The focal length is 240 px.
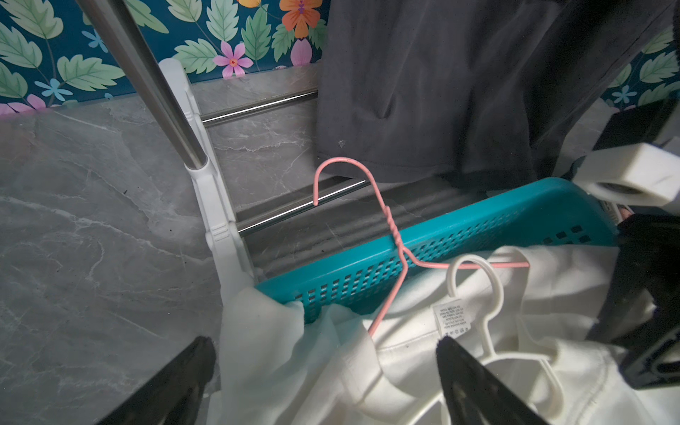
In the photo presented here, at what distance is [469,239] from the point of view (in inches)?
9.62

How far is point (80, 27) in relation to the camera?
0.30 metres

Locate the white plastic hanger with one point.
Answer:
[499,292]

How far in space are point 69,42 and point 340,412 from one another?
1.625 feet

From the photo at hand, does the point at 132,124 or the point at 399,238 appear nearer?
the point at 399,238

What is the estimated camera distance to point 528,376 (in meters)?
0.16

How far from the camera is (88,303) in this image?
0.24m

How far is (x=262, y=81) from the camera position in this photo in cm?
39.8

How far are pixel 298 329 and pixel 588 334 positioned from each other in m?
0.20

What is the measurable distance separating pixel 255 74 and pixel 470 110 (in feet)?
1.11

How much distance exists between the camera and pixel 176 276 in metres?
0.26

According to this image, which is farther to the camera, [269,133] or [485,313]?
[269,133]

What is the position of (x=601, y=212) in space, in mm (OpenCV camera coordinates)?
(253, -1, 219)

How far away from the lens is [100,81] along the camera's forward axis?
352mm

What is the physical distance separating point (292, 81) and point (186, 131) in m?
0.25

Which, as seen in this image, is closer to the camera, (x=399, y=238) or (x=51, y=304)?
(x=399, y=238)

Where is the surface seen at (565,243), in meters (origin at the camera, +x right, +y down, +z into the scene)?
(0.241, 0.028, 0.241)

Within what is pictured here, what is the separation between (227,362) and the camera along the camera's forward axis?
0.14 m

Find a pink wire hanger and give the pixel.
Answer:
(397, 239)
